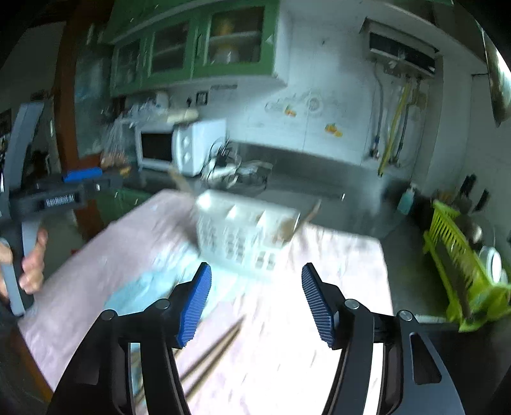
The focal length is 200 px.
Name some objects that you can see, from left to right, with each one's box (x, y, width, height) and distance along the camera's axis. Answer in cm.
1. green cabinet: [96, 188, 56, 38], 96.5 cm
2. clear plastic bag: [101, 118, 27, 50], 96.0 cm
3. light blue cloth: [104, 245, 157, 74], 39.5 cm
4. clear plastic bag: [127, 100, 71, 24], 81.2 cm
5. white microwave oven: [135, 119, 91, 58], 80.7 cm
6. white plastic basket: [196, 190, 104, 86], 34.3 cm
7. yellow hose: [378, 82, 33, 95], 81.5 cm
8. soap dispenser bottle: [397, 184, 19, 31], 75.6 cm

